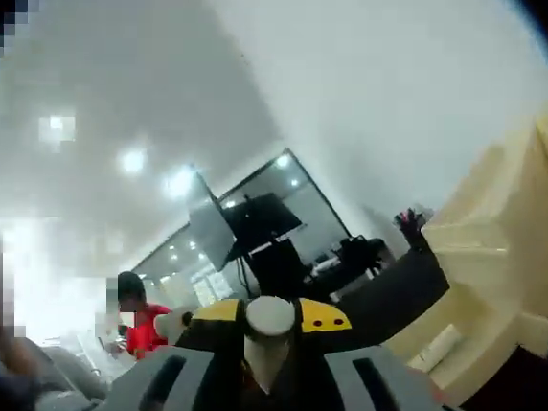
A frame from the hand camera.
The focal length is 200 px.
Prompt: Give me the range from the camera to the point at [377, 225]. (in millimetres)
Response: 1161 mm

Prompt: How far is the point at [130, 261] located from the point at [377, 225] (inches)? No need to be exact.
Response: 162 in

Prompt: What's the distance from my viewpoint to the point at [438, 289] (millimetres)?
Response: 254 mm

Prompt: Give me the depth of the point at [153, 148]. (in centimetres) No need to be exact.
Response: 181 cm

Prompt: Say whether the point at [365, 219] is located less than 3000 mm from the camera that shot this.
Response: yes

